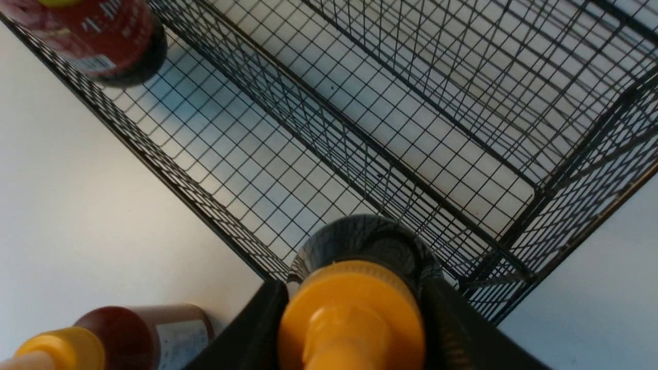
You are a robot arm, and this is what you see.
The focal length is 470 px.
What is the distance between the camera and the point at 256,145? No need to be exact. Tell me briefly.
Its depth is about 0.36 m.
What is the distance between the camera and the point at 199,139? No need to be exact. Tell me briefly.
Its depth is about 0.37 m.
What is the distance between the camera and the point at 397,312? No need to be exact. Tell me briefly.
Its depth is about 0.09 m.
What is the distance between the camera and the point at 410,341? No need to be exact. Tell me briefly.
Its depth is about 0.09 m.
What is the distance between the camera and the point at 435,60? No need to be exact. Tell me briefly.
Its depth is about 0.36 m.
